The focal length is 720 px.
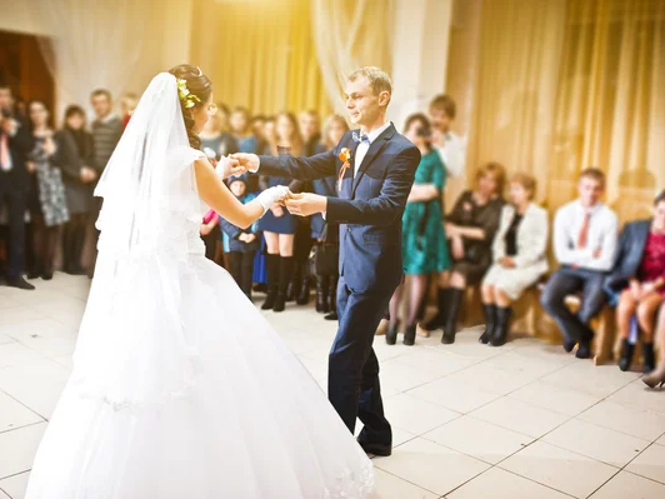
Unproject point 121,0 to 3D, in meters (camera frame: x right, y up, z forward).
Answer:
(-1.79, 2.12, 6.14)

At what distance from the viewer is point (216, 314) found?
2226 mm

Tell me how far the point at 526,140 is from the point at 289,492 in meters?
3.49

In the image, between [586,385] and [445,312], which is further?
[445,312]

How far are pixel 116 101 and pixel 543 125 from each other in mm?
3536

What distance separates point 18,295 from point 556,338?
3.82 m

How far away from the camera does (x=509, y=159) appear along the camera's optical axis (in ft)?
16.6

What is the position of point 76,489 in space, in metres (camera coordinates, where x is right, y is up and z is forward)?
(-0.72, -0.68, 2.03)

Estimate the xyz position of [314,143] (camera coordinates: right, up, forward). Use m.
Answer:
(-0.14, 0.81, 5.46)

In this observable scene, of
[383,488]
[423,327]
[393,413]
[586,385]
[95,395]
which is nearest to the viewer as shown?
[95,395]

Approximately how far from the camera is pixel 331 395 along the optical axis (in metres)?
2.67

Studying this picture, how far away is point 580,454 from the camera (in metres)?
3.01

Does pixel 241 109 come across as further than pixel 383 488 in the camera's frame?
Yes

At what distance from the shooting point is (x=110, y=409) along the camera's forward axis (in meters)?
2.05

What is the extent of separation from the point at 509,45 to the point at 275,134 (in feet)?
6.05

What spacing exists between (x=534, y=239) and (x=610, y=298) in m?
0.64

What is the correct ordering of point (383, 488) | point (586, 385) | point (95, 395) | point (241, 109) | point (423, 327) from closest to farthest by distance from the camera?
point (95, 395) → point (383, 488) → point (586, 385) → point (423, 327) → point (241, 109)

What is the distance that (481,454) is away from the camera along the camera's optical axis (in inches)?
116

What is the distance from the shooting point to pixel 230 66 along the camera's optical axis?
19.7 feet

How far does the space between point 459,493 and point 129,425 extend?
124 centimetres

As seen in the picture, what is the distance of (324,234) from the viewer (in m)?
4.65

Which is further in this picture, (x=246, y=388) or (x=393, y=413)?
(x=393, y=413)

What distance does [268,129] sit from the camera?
5653mm
